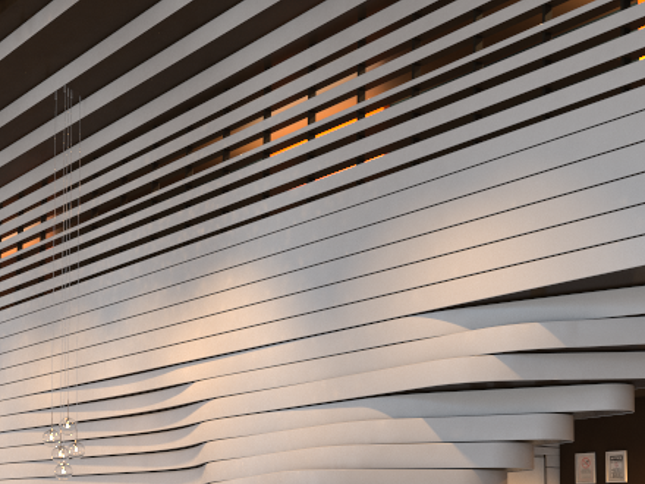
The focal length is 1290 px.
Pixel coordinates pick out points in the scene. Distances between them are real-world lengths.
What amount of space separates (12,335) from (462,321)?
6.98m

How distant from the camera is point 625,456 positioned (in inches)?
439

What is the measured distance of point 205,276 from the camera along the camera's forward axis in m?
11.3

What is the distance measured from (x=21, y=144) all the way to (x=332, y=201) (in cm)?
506

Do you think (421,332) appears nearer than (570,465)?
Yes

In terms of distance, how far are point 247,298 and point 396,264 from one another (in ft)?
5.91

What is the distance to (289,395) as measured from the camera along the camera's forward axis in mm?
10045

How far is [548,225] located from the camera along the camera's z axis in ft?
27.3

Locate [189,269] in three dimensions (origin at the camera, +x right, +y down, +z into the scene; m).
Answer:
(-1.16, 0.23, 11.47)

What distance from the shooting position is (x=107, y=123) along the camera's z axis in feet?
42.5

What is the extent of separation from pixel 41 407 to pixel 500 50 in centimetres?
675

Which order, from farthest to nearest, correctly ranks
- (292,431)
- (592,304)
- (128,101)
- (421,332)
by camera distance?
(128,101), (292,431), (421,332), (592,304)

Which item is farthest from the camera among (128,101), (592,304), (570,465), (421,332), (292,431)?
(128,101)

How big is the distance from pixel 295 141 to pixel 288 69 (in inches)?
23.1

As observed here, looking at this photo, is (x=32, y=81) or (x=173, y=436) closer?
(x=173, y=436)

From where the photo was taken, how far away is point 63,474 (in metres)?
11.5

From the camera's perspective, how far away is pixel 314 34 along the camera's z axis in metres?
10.5

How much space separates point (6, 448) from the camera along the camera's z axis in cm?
1401

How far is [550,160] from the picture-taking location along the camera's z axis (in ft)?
27.6

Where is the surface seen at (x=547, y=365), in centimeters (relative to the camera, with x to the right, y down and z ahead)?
(142, 80, 849)

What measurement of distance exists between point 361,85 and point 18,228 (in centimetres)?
599

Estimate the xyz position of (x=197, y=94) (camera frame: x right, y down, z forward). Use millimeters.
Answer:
(-1114, -1289, 11705)

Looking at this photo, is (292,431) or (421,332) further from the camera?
(292,431)
